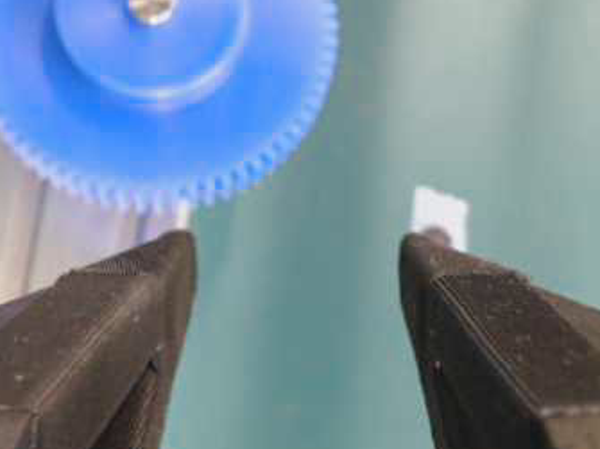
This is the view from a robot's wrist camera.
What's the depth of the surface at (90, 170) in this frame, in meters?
0.281 meters from the camera.
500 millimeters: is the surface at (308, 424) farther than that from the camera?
No
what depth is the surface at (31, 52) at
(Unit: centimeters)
28.5 centimeters or so.
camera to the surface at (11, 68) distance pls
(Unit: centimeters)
Around 28.4 centimeters.
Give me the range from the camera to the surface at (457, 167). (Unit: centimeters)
I'd say 37.4 centimeters.
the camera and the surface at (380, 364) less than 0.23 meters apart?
No
